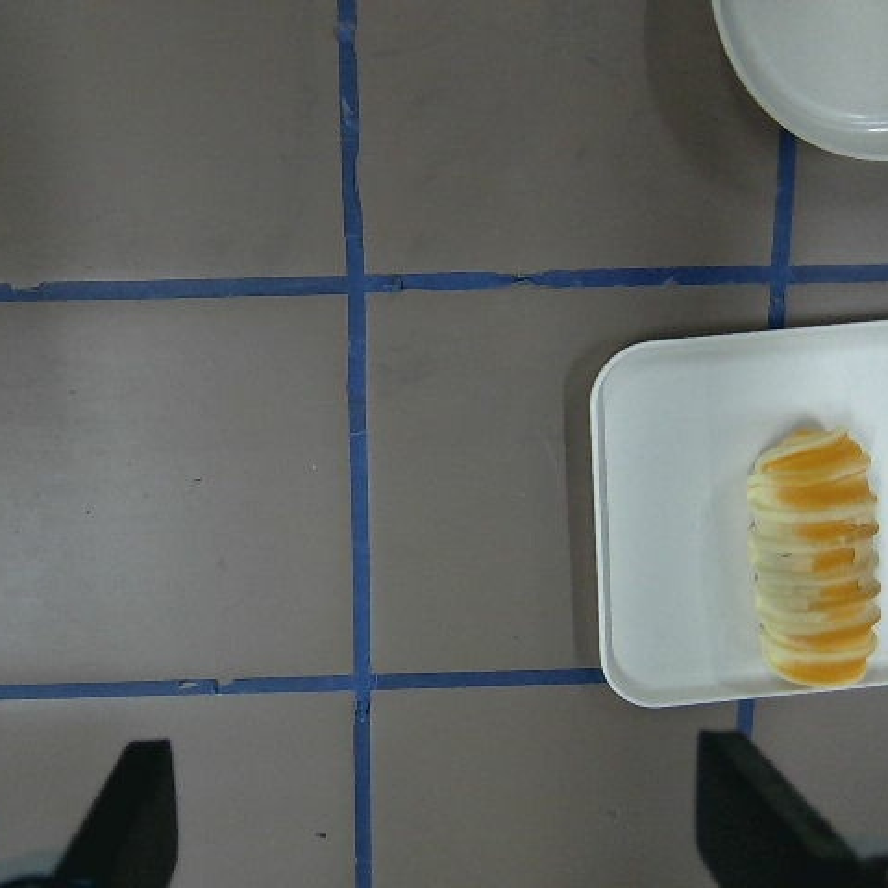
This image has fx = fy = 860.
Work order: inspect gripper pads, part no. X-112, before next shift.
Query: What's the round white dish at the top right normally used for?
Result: Serving or holding food
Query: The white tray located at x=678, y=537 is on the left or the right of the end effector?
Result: right
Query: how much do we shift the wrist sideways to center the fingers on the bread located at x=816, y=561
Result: right 233 mm
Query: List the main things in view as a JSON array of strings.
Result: ["white rectangular tray", "bread roll", "round white dish", "blue tape", "gripper fingers"]
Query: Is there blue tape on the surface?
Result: Yes, in a grid
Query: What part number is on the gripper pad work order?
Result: The part number is X-112.
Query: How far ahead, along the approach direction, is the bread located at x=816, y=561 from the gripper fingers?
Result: 308 mm
